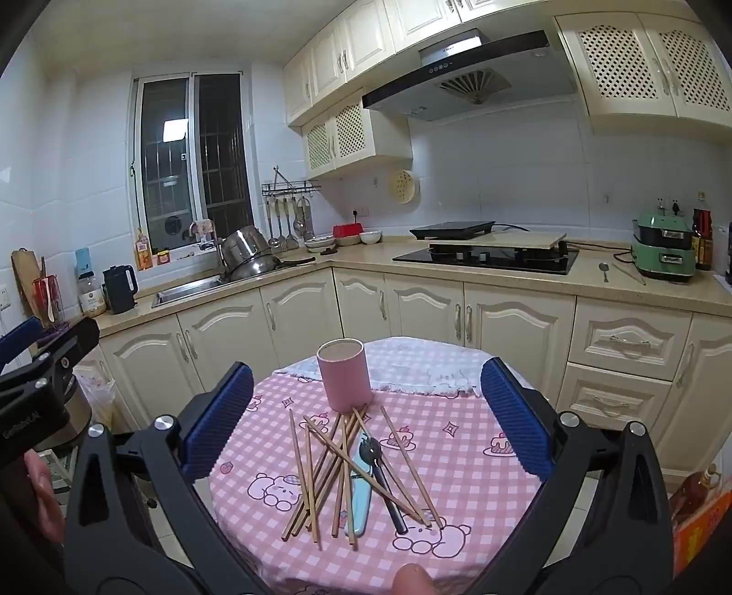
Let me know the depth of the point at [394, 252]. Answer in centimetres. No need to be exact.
149
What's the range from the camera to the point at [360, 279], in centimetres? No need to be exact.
140
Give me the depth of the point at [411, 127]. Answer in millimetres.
1564
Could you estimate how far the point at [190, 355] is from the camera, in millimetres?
1082
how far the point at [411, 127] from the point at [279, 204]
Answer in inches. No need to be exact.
41
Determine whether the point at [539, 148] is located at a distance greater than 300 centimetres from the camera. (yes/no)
no
